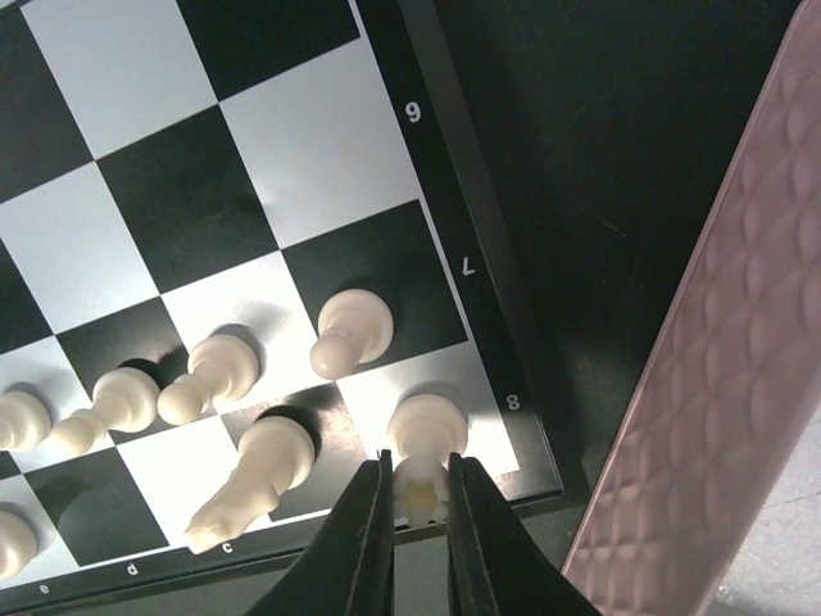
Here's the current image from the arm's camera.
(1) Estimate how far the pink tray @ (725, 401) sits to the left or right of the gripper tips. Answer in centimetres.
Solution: Around 5.2cm right.
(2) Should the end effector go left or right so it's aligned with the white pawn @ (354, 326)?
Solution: Left for the white pawn @ (354, 326).
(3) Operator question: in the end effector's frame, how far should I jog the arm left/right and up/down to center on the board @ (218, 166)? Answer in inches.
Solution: The in-plane displacement from the gripper axis to the board @ (218, 166) amounts to 1.7in left and 2.1in up.
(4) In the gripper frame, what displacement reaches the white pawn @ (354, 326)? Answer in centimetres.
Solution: Move the gripper 1.3cm left, 2.6cm up and 1.4cm forward.
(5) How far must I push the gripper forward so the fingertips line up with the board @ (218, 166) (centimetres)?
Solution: I'd say 3.4cm.
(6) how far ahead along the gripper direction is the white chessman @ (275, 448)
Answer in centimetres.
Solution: Around 1.4cm to go.
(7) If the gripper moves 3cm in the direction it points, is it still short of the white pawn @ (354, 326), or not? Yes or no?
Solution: no
